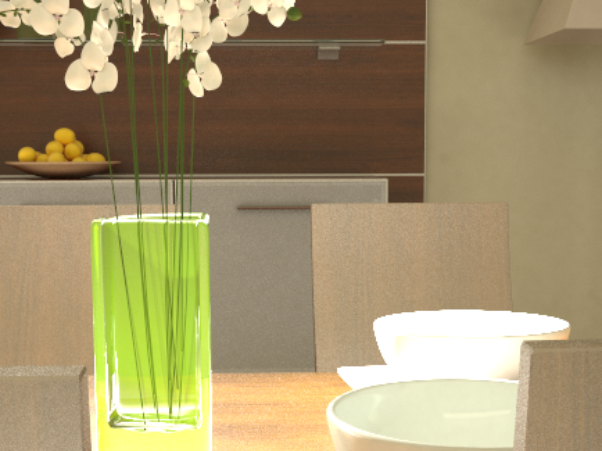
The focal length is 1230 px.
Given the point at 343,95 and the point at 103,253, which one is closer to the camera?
the point at 103,253

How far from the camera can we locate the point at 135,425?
1170 millimetres

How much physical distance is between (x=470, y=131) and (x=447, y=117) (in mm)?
88

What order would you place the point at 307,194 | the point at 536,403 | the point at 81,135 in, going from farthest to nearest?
the point at 81,135 > the point at 307,194 > the point at 536,403

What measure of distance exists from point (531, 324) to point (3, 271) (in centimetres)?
101

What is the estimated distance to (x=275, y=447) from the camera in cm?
131

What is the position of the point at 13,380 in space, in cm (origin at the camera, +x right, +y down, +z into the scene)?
(-11, 6, 47)

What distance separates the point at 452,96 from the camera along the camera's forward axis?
3.94m

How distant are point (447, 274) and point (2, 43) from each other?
1.93 meters

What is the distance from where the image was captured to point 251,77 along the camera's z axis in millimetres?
3866

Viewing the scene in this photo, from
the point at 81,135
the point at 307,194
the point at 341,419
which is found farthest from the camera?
the point at 81,135

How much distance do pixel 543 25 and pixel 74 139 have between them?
1417 mm

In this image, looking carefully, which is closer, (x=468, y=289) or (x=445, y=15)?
(x=468, y=289)

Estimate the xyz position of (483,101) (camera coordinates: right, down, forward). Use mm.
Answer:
(578, -387, 3947)

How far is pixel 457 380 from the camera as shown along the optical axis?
1.08 m

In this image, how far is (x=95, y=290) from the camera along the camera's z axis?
3.82 ft

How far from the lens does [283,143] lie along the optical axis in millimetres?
3882

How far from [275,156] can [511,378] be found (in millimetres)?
2556

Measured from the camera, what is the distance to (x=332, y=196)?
11.7 ft

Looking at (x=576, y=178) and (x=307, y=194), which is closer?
(x=307, y=194)

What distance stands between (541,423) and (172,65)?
3.40m

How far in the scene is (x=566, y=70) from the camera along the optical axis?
395cm

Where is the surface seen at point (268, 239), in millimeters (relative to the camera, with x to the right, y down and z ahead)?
(-94, 41, 3552)
